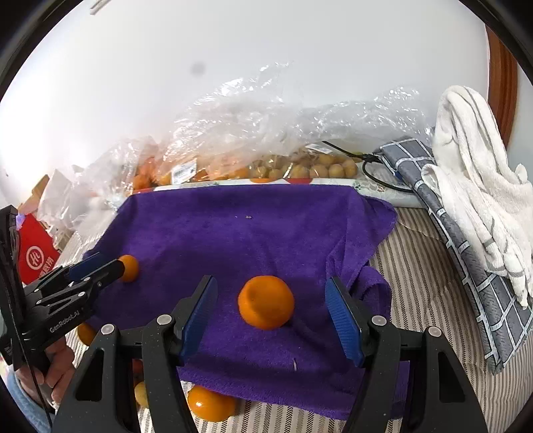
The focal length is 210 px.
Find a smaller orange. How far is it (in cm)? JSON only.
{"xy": [130, 263], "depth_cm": 18.9}
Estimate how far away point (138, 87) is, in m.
0.28
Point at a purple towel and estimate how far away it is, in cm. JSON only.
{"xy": [304, 235], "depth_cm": 21.3}
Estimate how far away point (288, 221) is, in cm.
23.0
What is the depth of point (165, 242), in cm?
23.7
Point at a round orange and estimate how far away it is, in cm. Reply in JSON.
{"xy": [265, 301], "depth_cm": 13.4}
